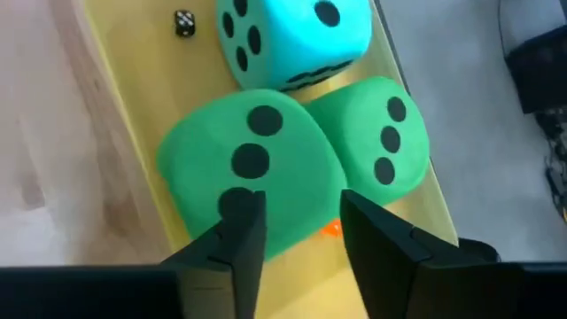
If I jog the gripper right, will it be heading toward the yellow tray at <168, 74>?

no

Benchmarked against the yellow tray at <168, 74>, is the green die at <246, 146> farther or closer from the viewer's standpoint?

closer

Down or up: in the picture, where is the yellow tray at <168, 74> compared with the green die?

up

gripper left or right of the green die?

right

